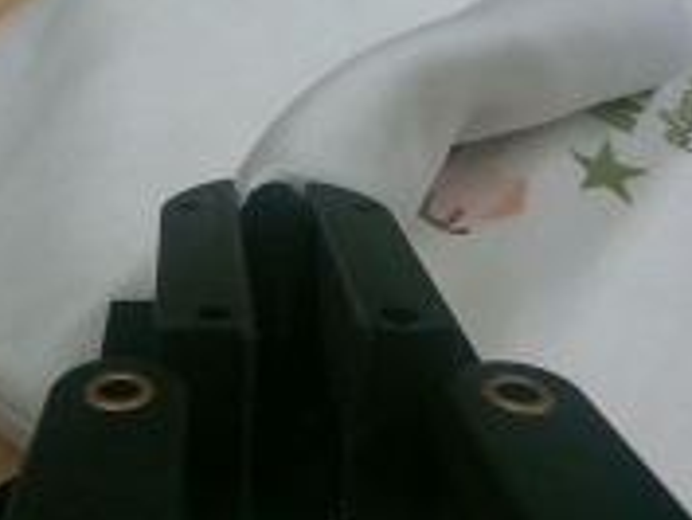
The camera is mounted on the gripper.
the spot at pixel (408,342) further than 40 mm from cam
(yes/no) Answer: yes
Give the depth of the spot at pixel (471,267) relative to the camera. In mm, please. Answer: The camera is 188 mm from the spot at pixel (471,267).
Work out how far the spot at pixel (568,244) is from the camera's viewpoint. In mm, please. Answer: Somewhere near 196 mm.
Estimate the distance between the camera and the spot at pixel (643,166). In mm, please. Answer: Roughly 214 mm from the viewpoint.
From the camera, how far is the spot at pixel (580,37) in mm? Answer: I'd say 180 mm.
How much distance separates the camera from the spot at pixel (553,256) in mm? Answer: Estimated at 193 mm.
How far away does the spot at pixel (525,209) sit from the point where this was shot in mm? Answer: 200 mm, roughly.
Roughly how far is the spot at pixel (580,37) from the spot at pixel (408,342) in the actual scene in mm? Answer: Around 124 mm, point to point.
